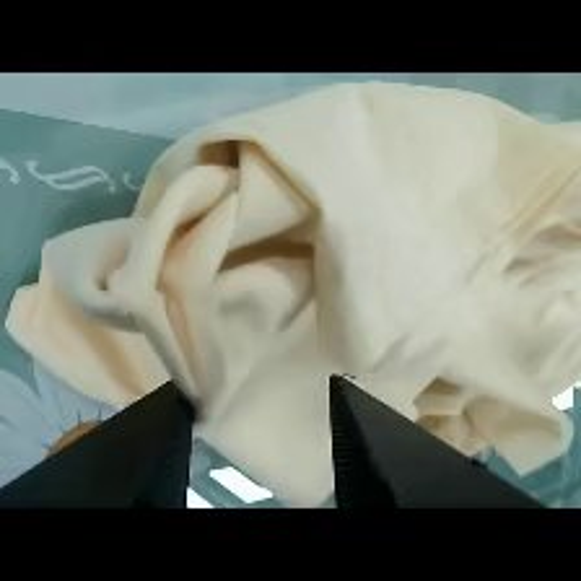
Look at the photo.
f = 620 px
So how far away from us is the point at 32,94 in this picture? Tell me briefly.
The camera is separated from the point at 32,94 by 0.201 metres.

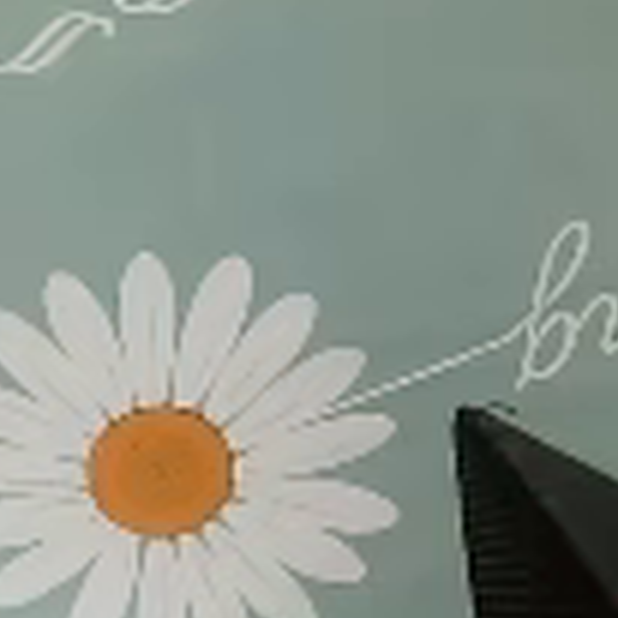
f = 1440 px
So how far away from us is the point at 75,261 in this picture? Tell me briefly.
The camera is separated from the point at 75,261 by 0.351 metres.

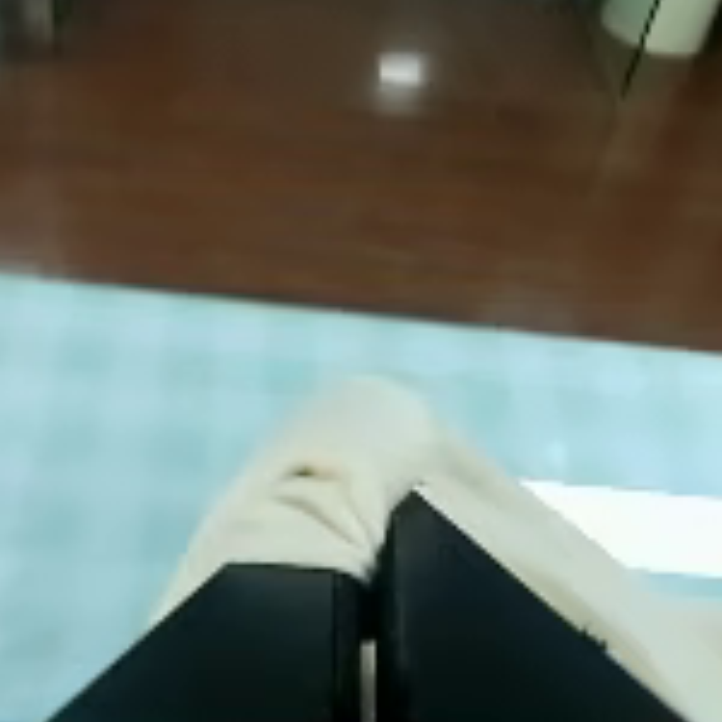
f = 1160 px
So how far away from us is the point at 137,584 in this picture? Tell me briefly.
The camera is separated from the point at 137,584 by 0.741 metres.

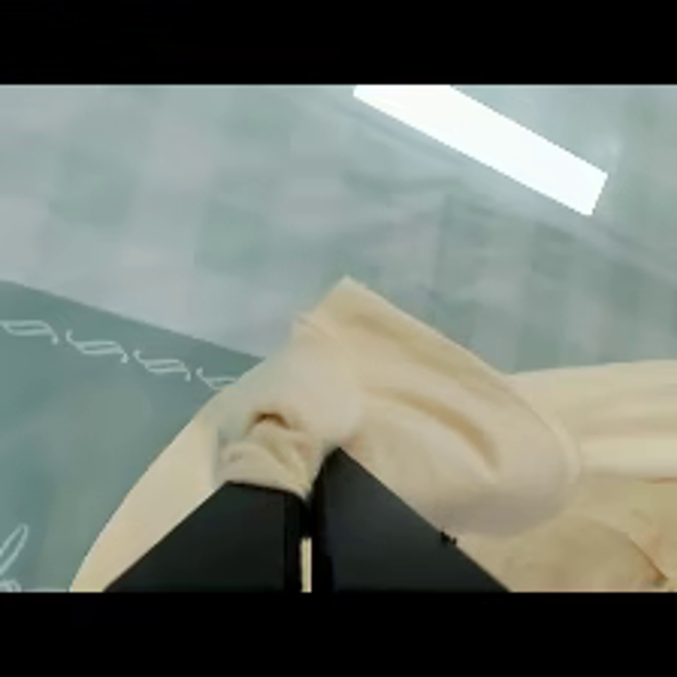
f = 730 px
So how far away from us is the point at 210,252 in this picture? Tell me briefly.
The camera is separated from the point at 210,252 by 0.395 metres.

